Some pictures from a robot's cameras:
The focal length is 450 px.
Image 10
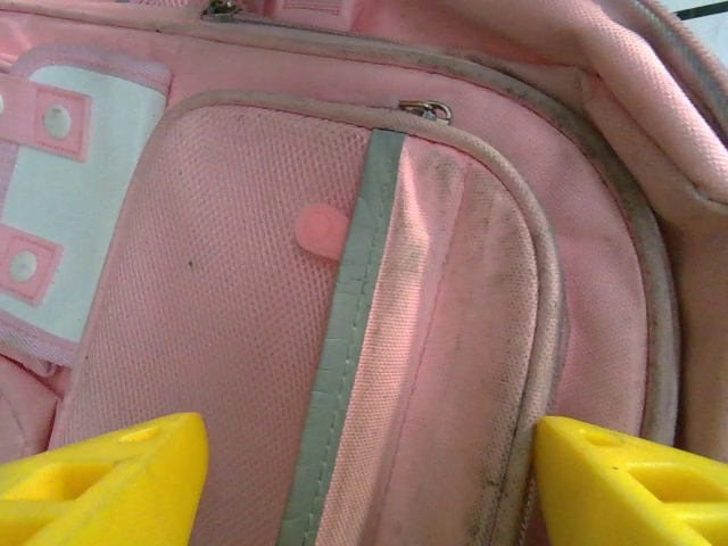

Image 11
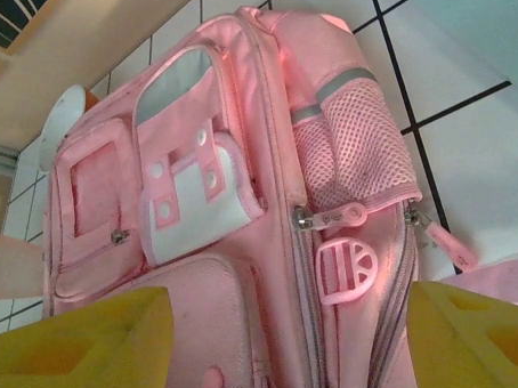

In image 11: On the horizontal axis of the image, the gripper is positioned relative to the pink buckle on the left.
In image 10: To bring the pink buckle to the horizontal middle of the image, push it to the right.
